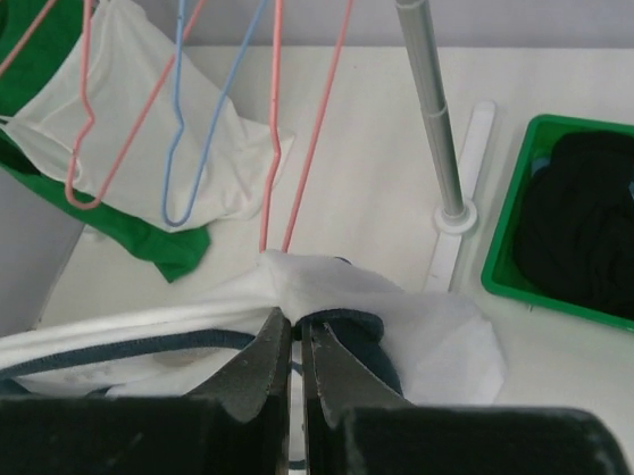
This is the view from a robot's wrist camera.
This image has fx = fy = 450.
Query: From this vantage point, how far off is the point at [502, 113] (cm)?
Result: 66.1 centimetres
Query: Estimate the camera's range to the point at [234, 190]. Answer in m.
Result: 0.727 metres
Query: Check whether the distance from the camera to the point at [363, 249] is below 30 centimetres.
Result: no
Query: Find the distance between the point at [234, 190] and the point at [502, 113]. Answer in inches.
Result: 16.8 inches
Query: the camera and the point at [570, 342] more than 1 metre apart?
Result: no
